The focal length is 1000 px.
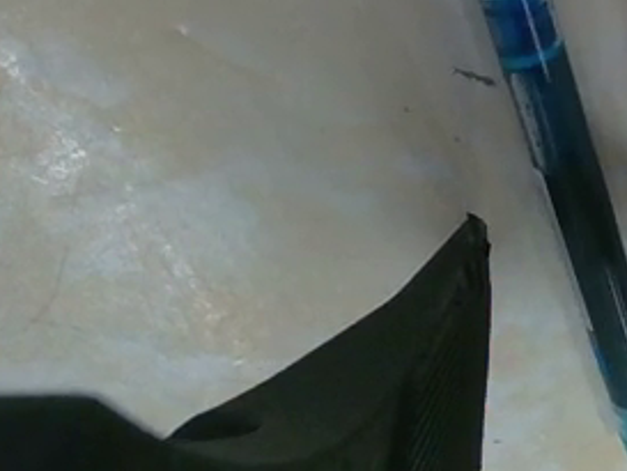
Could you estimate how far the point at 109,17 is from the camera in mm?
142

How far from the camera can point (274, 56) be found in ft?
0.468

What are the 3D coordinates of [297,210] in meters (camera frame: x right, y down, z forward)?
(-0.002, -0.004, 0.155)

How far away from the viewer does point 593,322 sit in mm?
156

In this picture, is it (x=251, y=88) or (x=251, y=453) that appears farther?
(x=251, y=88)

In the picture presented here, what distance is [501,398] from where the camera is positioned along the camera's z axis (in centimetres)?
17.0

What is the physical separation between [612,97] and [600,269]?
0.089 feet

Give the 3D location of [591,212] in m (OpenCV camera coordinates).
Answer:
(0.041, -0.003, 0.145)

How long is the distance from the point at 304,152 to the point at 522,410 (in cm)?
6.0

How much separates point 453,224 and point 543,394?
37 mm

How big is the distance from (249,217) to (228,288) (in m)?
0.013

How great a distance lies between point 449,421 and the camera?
8.9cm

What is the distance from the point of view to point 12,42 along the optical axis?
0.145 metres

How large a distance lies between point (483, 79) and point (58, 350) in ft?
0.253

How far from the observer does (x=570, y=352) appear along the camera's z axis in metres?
0.165

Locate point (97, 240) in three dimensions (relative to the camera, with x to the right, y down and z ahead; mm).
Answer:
(-30, 0, 159)

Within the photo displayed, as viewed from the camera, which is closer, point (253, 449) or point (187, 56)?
point (253, 449)

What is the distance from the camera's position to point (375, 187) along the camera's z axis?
0.152 metres

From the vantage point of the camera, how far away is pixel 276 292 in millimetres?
162

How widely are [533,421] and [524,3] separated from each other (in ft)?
0.250
